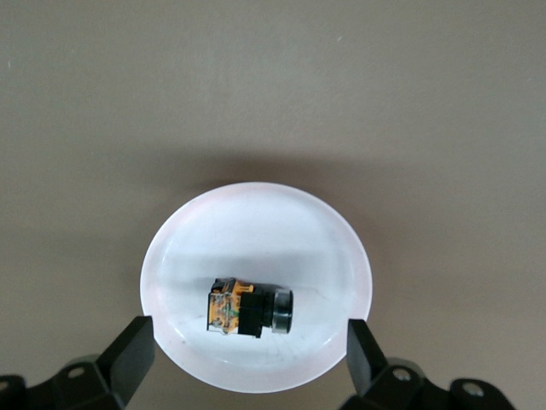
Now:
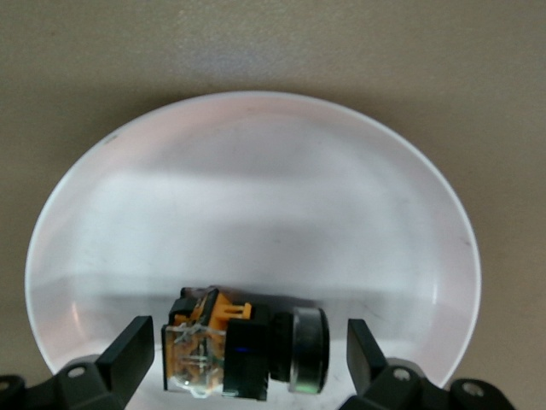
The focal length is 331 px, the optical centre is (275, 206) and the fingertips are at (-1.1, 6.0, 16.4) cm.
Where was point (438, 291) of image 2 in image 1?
[354, 279]
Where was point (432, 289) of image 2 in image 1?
[351, 279]
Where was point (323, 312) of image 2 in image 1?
[291, 291]
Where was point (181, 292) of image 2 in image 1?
[215, 280]
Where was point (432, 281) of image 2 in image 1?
[351, 274]
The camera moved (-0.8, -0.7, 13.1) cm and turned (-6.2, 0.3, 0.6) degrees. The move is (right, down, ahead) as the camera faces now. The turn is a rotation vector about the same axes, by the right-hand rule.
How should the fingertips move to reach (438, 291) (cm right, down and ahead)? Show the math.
In image 1: (354, 279)
Lens distortion: small
With the camera's turn undone = (354, 279) rotated by (6.2, -0.3, -0.6) degrees = (351, 241)
Parallax in x = 351 - 438 = -87 px
Pixels from centre = 351 - 275 = 76 px
Depth = (focal length * move right - pixels from centre * move ahead) / parallax = (331 * (-0.8) - 76 * 13.1) / (-87) = (-264.8 - 995.6) / (-87) = -1260.4 / (-87) = 14.5 cm
Right of the camera = (x - centre x) * depth / focal length = (438 - 275) * 14.5 / 331 = 7.1 cm
Down from the camera = (y - centre y) * depth / focal length = (291 - 206) * 14.5 / 331 = 3.7 cm
Offset = (right, down, depth) - fingertips = (7.1, 3.7, 14.5) - (-1.1, 6.0, 16.4) = (8.2, -2.3, -1.9) cm
Would closing now pinch that exact spot? no
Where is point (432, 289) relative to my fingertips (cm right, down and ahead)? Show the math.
In image 1: (351, 279)
Lens distortion: small
With the camera's turn undone = (351, 279) rotated by (6.2, -0.3, -0.6) degrees = (348, 241)
Parallax in x = 348 - 432 = -84 px
Pixels from centre = 348 - 275 = 73 px
Depth = (focal length * move right - pixels from centre * move ahead) / parallax = (331 * (-0.8) - 73 * 13.1) / (-84) = (-264.8 - 956.3) / (-84) = -1221.1 / (-84) = 14.5 cm
Right of the camera = (x - centre x) * depth / focal length = (432 - 275) * 14.5 / 331 = 6.9 cm
Down from the camera = (y - centre y) * depth / focal length = (289 - 206) * 14.5 / 331 = 3.6 cm
Offset = (right, down, depth) - fingertips = (6.9, 3.6, 14.5) - (-1.1, 6.0, 16.4) = (8.0, -2.4, -1.9) cm
Would closing now pinch that exact spot? no
